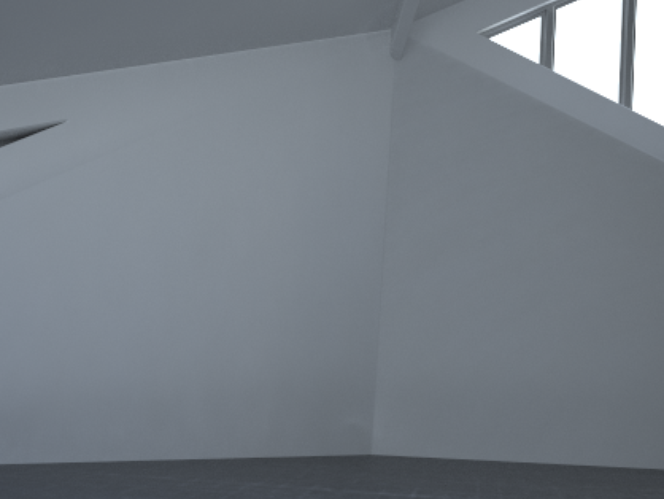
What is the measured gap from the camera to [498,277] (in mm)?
20107

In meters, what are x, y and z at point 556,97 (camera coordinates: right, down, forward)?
(3.28, -2.22, 20.45)

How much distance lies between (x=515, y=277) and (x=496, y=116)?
2.33 metres

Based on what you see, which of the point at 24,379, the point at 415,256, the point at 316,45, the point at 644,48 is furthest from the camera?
the point at 644,48

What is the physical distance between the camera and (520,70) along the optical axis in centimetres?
2037

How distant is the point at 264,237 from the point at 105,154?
287 cm

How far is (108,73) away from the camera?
15.9 m

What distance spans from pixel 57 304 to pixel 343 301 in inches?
199

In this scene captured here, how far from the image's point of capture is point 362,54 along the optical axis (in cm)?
1943

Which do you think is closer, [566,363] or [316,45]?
[316,45]

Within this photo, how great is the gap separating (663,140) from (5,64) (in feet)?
33.8

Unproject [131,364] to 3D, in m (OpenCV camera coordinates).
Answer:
(-2.26, 1.29, 15.95)

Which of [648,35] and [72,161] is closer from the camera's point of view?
[72,161]

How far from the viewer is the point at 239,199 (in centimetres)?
1739

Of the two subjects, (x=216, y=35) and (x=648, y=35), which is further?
(x=648, y=35)

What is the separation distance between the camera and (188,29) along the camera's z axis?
16.4 meters

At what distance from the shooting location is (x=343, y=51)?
62.6 ft

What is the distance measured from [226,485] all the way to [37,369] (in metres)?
2.57

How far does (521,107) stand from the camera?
20335 mm

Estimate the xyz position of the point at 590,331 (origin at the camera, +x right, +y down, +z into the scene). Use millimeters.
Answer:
(3717, 1172, 20301)

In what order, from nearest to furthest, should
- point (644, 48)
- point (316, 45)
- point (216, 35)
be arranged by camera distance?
point (216, 35) < point (316, 45) < point (644, 48)

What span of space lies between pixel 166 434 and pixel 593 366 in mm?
6883

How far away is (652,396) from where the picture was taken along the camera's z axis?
20.4 metres
